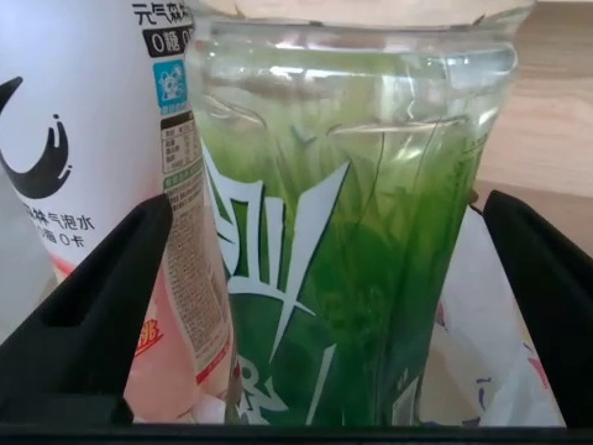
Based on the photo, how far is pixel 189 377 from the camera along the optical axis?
0.155 m

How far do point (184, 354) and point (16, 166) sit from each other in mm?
83

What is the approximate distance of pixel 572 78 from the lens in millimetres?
321

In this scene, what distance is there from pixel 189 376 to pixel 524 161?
343mm

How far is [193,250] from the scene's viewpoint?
0.137 metres

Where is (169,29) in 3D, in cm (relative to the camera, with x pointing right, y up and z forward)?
(-3.1, 4.8, 10.0)

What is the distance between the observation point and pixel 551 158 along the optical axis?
0.355m

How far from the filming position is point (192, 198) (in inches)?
5.04

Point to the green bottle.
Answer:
[339, 247]

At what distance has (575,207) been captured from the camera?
13.55 inches

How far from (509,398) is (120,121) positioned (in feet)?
0.468

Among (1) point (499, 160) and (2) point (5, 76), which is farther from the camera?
(1) point (499, 160)

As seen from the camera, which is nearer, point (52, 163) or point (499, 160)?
point (52, 163)

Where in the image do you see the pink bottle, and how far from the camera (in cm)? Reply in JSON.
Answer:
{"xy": [93, 161], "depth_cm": 9.8}

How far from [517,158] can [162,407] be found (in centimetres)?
35.2

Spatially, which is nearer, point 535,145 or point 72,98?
point 72,98

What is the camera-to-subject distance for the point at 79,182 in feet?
0.330

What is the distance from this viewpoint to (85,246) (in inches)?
4.45

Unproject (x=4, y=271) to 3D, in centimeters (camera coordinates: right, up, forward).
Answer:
(-12.9, -2.2, 17.9)
